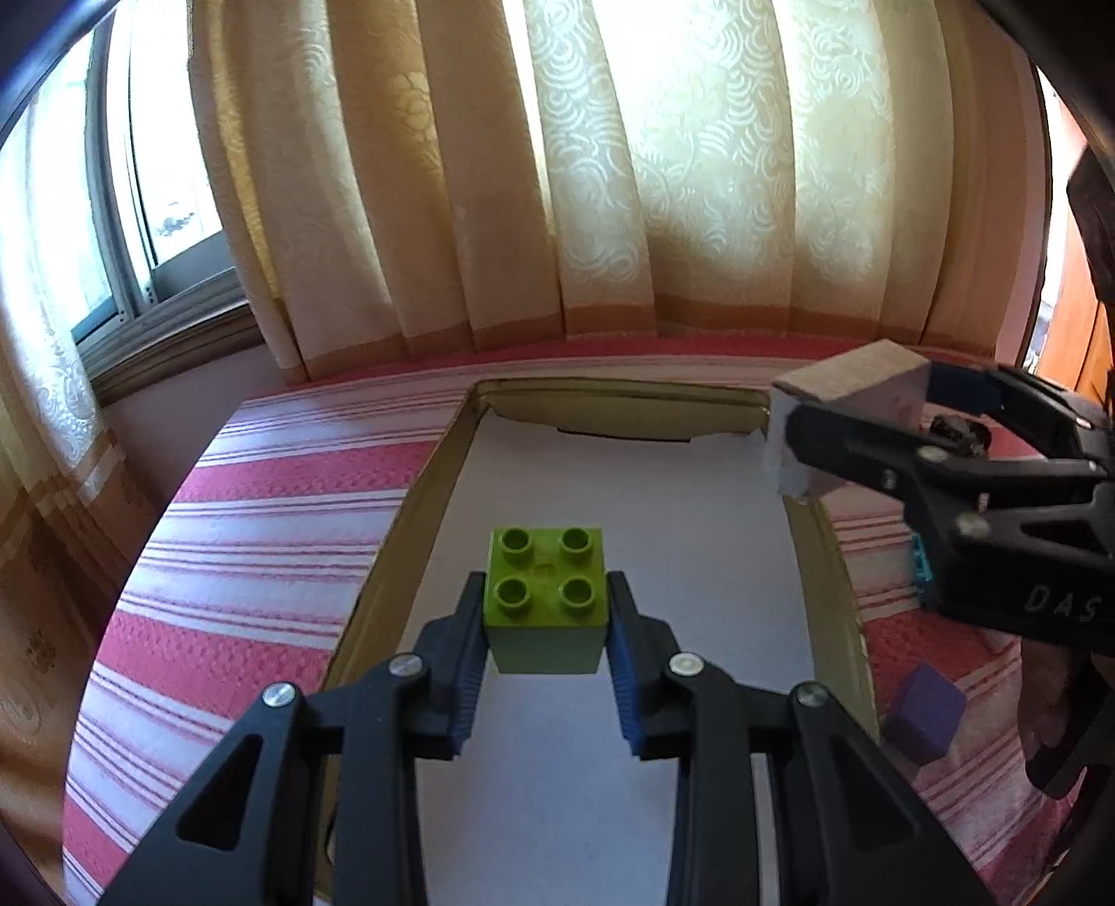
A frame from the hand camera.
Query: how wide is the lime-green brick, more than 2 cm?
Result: Yes
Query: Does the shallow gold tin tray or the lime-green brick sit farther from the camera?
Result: The shallow gold tin tray
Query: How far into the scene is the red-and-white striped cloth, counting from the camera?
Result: Roughly 27.7 cm
